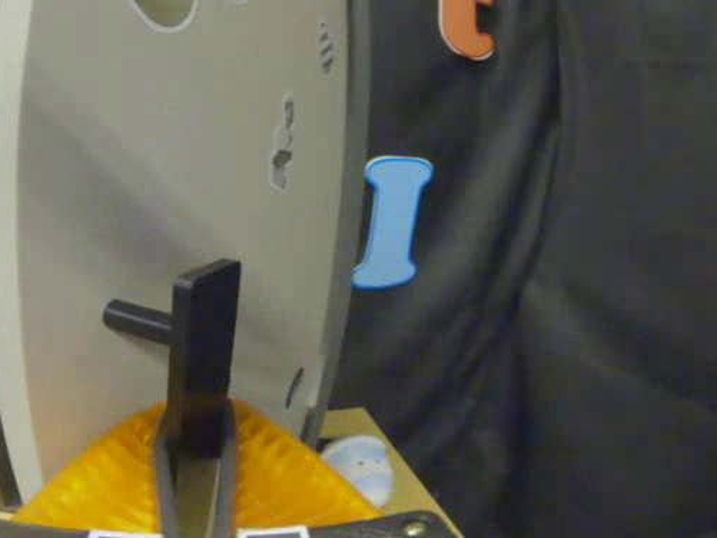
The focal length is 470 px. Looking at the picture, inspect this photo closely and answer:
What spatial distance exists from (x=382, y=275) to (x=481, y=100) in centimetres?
54.1

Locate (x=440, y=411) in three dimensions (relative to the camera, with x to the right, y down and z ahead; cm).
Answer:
(26.2, 46.8, 131.1)

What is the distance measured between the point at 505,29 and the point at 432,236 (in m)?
0.634

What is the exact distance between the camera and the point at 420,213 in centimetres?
110.3

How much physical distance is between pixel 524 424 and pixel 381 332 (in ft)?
1.698

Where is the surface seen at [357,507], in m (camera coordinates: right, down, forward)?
(0.004, 0.060, 0.092)

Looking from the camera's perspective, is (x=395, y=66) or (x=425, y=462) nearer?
(x=395, y=66)

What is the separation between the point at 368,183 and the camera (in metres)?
1.040

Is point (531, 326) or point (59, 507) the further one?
point (531, 326)

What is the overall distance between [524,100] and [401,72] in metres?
0.341

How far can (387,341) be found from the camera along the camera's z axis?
118.3 centimetres

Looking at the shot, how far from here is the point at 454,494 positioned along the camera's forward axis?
1375 mm

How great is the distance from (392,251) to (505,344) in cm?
48.0

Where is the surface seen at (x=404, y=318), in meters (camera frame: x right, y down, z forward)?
(0.119, 0.140, 1.173)

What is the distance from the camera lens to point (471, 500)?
130.6 cm

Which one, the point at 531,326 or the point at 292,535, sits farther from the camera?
the point at 531,326

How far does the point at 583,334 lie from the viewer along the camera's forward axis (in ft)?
3.426

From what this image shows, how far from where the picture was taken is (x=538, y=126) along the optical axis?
3.590ft

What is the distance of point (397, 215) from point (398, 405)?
1.952 ft

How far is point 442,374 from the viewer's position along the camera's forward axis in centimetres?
126.5

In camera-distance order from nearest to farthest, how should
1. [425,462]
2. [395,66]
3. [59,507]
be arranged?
[59,507] < [395,66] < [425,462]

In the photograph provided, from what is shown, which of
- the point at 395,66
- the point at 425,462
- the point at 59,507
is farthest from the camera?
the point at 425,462

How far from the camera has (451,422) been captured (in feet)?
4.394
